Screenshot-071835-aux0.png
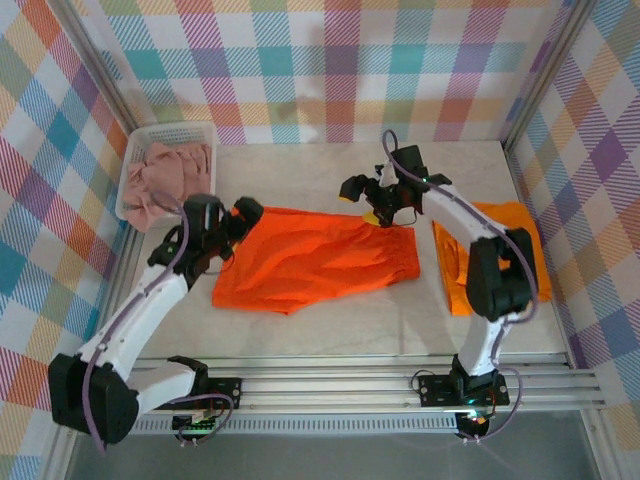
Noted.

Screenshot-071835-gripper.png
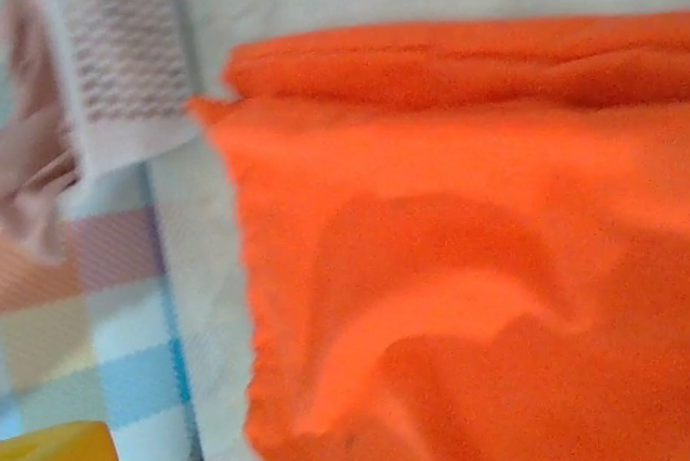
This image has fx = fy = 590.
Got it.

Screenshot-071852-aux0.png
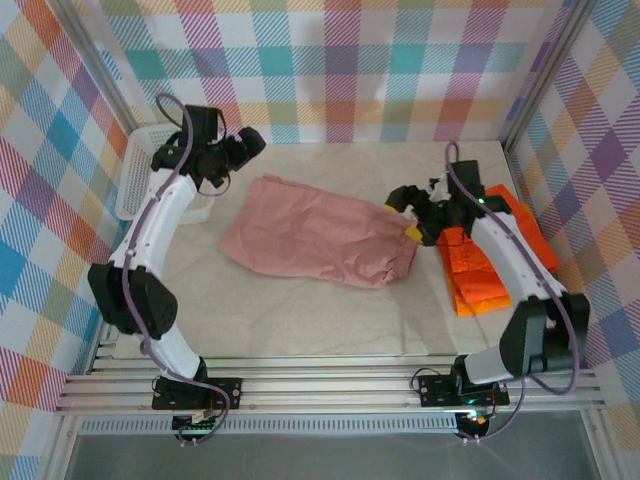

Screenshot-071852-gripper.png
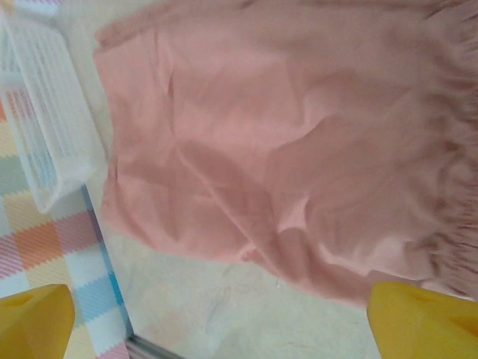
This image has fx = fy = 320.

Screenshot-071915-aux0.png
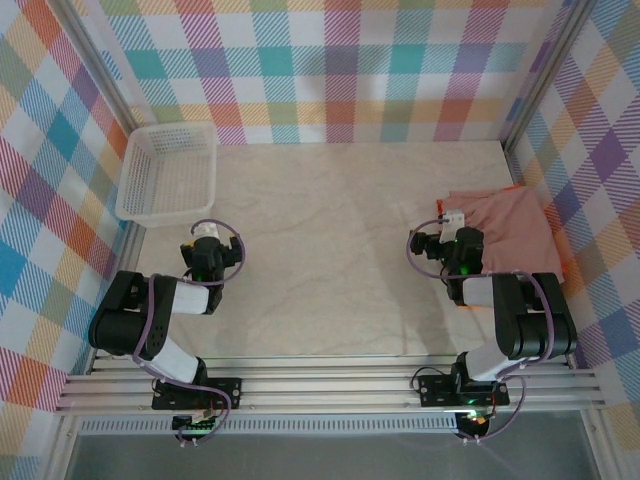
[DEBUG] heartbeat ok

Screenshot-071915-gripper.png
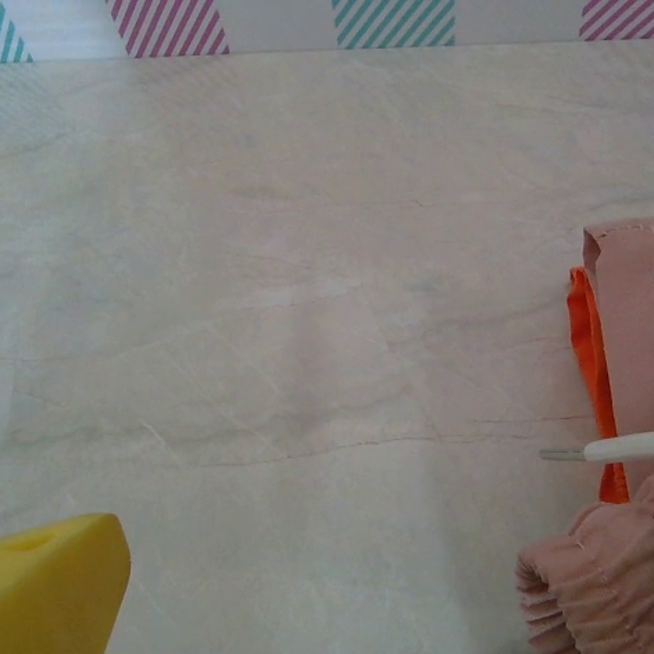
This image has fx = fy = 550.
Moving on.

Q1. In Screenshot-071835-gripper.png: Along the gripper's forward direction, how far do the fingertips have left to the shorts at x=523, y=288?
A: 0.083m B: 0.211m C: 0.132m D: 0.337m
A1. C

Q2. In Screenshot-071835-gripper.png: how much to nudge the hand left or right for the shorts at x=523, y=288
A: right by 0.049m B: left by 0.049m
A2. A

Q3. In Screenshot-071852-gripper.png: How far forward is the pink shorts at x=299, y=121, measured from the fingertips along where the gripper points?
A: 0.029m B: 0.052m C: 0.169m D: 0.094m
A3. C

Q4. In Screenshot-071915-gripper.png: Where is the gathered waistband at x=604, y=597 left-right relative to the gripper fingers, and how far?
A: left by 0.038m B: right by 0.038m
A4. B

